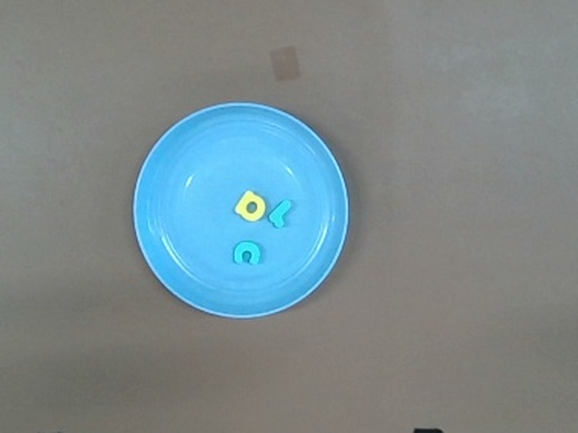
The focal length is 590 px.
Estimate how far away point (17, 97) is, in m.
0.560
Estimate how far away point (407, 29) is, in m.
0.543
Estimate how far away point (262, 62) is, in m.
0.550
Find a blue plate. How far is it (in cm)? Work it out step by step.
Location: (233, 149)
Endpoints: (133, 210), (347, 210)
Size in pixels = 347 − 133 = 214 px
Real size ≈ 19.7 cm
Distance = focal length × real size / size in pixels = 590 × 19.7 / 214 = 54.3 cm
